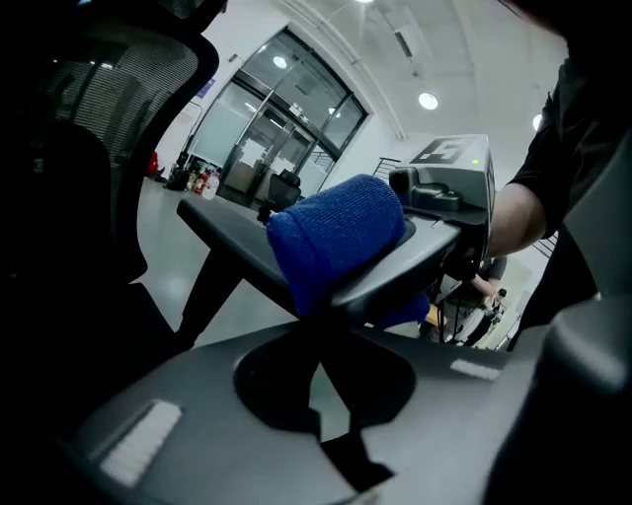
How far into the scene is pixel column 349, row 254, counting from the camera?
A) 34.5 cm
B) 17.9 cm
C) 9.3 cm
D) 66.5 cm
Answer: C
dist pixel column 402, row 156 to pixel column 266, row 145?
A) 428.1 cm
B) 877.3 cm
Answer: A
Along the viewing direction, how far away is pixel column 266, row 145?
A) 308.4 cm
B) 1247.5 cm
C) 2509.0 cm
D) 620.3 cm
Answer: A
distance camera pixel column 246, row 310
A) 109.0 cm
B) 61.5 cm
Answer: A
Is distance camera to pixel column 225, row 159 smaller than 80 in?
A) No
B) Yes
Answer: A
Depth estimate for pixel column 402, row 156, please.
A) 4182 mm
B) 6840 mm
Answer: A
